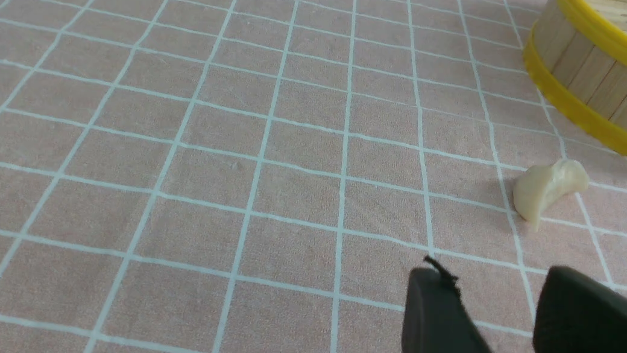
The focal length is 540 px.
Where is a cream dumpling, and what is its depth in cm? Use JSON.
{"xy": [548, 188], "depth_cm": 31.6}
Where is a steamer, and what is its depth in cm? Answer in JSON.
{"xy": [587, 69], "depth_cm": 37.9}
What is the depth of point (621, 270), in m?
0.300
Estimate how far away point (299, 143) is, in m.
0.328
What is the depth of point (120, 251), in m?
0.249
